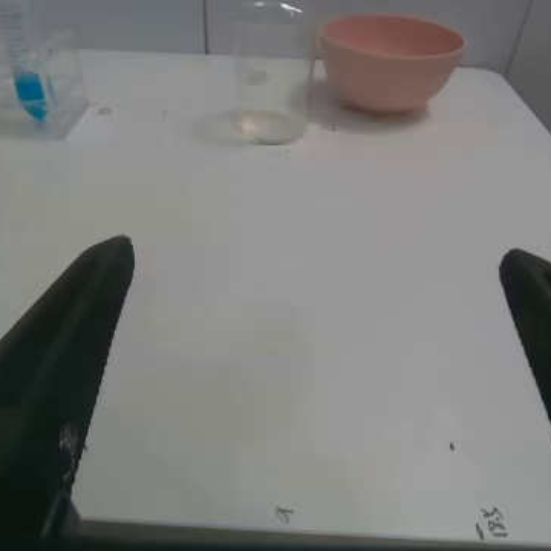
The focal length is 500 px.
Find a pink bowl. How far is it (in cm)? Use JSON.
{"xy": [423, 45], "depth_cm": 55.0}
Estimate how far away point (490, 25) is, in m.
0.620
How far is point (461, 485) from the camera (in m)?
0.224
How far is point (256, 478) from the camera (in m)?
0.223
